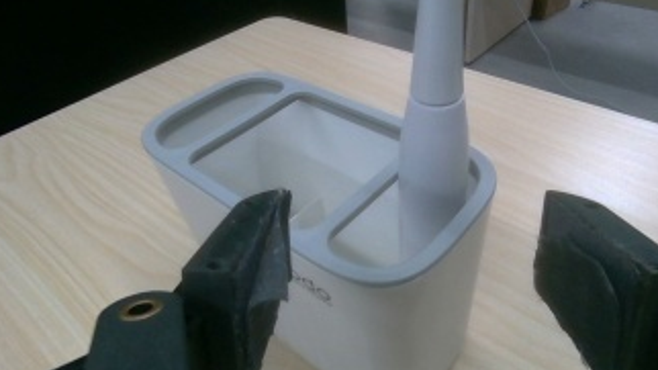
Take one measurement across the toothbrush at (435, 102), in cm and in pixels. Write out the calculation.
Actual size ≈ 1.6 cm
Opposite edges: (409, 102), (462, 102)
Apparent size = 462 − 409 = 53 px
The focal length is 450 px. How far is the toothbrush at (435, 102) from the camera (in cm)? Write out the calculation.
Distance = focal length × actual size / apparent size = 450 × 1.6 / 53 = 13.6 cm
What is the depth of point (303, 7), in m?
1.23
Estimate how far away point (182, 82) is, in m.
0.47
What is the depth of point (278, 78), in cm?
22.5
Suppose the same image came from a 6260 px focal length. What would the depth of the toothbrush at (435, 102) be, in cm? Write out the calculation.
Distance = focal length × actual size / apparent size = 6260 × 1.6 / 53 = 189.0 cm
